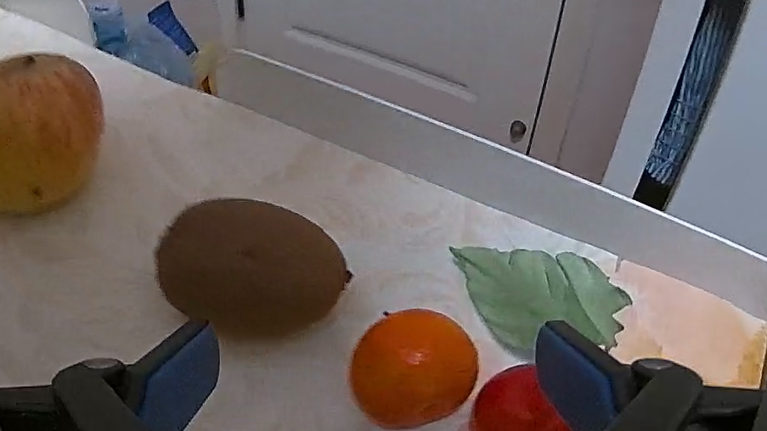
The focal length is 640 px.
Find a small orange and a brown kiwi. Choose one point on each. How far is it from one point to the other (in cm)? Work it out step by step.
Small orange: pixel (414, 365), depth ≈ 17.4 cm
Brown kiwi: pixel (248, 265), depth ≈ 19.7 cm
Gap across the image ≈ 5.7 cm
Depth gap = 19.7 - 17.4 = 2.3 cm
Straight-line distance = √(gap across the image² + depth gap²) = √(5.7² + 2.3²) = 6.1 cm
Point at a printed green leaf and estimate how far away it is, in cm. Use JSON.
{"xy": [522, 288], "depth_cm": 23.2}
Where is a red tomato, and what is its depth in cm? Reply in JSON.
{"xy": [517, 427], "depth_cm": 17.3}
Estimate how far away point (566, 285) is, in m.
0.231
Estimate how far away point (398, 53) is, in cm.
136.0
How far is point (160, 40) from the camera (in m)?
1.055
